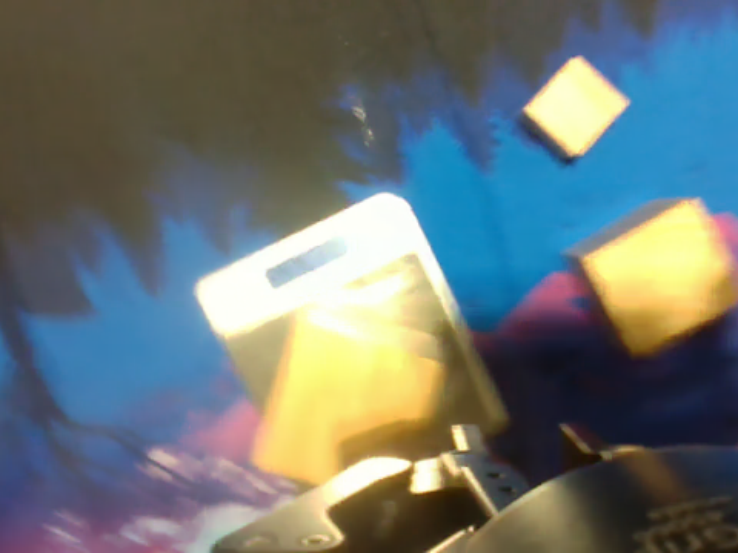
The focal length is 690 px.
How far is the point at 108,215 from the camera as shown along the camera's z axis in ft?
1.118

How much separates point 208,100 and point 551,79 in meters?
0.161

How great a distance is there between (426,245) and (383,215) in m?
0.024

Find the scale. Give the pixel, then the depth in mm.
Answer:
(305, 264), 328 mm

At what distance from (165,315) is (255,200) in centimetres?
7.2

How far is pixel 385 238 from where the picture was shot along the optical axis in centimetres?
32.4

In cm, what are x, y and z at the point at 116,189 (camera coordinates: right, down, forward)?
(-12.0, -4.1, 33.9)

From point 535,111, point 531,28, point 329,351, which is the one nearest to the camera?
point 329,351

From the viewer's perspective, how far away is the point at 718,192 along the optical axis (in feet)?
1.058

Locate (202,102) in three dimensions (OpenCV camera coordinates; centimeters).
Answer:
(-7.8, -8.2, 33.3)

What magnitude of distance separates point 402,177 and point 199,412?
0.499ft

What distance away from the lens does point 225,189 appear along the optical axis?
13.23 inches

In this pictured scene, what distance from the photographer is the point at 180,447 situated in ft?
1.145

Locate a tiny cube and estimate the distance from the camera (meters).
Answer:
(575, 105), 0.292 meters

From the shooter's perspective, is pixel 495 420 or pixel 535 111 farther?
pixel 495 420

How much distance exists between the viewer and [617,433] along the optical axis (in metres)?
0.338

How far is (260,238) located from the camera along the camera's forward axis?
0.337 m

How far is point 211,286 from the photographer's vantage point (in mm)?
332
